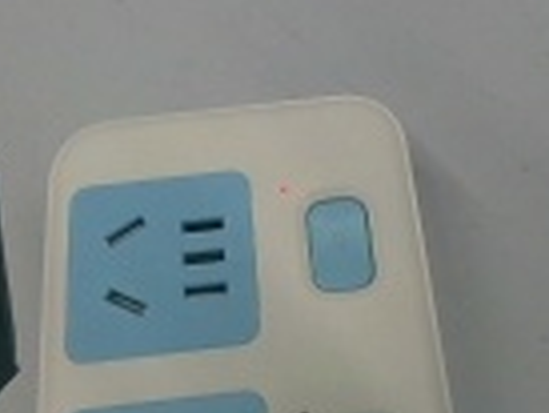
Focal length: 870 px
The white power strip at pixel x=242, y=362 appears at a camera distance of 152 millimetres.
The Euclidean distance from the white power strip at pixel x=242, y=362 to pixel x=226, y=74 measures 83 millimetres.
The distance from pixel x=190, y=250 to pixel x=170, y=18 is 80 millimetres.
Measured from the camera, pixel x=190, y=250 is 162 millimetres away.
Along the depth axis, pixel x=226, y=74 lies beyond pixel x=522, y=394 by 37 millimetres.
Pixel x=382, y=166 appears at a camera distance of 165 millimetres.
